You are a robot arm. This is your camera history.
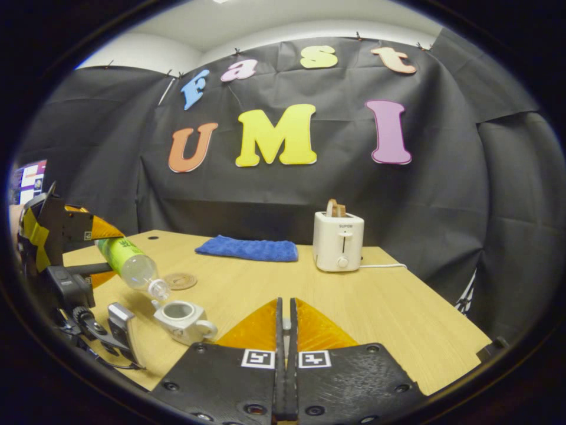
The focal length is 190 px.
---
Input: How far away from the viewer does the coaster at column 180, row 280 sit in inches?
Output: 15.1 inches
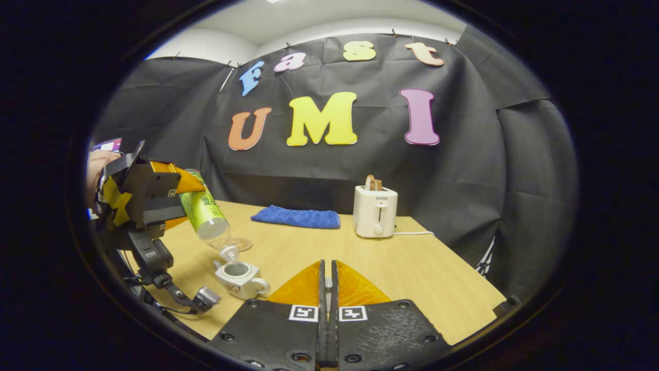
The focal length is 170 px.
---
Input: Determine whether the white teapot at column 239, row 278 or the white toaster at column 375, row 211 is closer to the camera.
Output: the white teapot
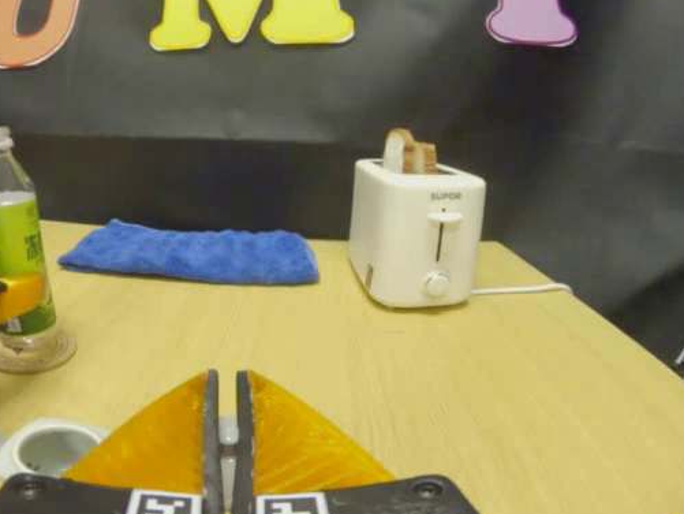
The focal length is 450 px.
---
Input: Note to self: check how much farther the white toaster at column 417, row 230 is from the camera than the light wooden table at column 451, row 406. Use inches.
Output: 5.3 inches
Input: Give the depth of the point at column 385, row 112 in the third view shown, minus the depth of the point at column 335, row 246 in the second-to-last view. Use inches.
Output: 7.2 inches
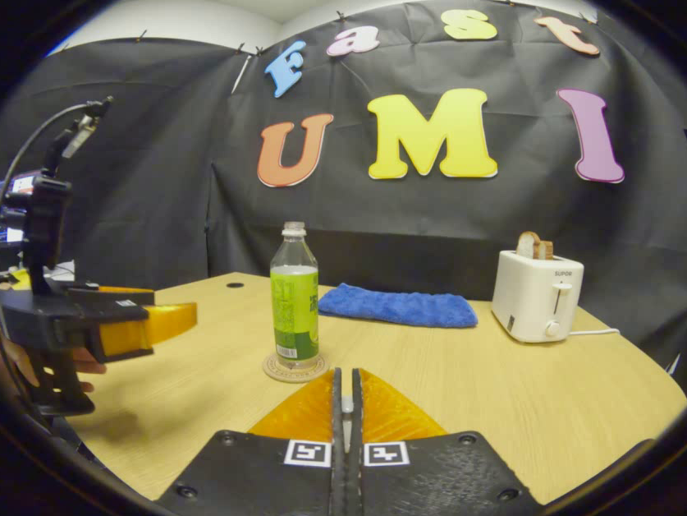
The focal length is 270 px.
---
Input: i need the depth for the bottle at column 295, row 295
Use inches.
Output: 11.7 inches
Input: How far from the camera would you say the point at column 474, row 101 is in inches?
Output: 20.7 inches
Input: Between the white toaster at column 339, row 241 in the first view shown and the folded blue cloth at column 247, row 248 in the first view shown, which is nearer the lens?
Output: the white toaster
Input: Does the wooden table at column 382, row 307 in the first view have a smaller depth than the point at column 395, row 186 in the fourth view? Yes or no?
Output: yes
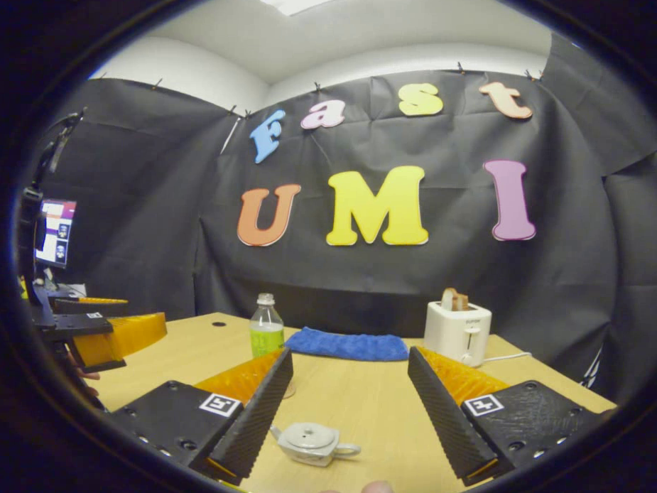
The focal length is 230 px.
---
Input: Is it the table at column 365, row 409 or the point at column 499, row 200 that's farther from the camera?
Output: the point at column 499, row 200
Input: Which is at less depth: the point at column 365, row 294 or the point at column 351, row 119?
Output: the point at column 365, row 294
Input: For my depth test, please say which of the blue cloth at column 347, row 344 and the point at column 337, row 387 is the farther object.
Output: the blue cloth at column 347, row 344
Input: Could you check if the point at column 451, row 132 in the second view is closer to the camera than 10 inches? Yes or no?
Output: no
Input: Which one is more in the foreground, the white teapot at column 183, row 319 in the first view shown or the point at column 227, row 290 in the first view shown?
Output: the white teapot at column 183, row 319 in the first view shown
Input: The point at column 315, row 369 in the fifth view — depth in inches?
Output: 18.2 inches
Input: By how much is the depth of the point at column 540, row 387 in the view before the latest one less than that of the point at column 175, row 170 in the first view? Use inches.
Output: 25.8 inches
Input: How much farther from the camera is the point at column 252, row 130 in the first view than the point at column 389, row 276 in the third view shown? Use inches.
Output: 10.9 inches
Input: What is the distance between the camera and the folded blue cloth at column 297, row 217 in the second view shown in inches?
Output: 25.4 inches
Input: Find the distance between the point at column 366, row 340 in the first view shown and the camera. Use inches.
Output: 7.6 inches
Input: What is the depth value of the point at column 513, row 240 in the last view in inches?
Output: 20.0 inches
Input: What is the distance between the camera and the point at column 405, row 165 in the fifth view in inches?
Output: 28.6 inches
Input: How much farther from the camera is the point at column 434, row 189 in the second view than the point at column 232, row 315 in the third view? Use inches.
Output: 5.5 inches
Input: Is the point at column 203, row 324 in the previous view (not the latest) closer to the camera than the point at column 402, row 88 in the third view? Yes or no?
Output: yes
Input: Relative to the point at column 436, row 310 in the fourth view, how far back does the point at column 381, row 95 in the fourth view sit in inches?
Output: 5.6 inches
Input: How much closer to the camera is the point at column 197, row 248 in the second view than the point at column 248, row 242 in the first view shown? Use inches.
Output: 15.3 inches
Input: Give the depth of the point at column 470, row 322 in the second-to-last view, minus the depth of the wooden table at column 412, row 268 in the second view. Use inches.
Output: 6.6 inches
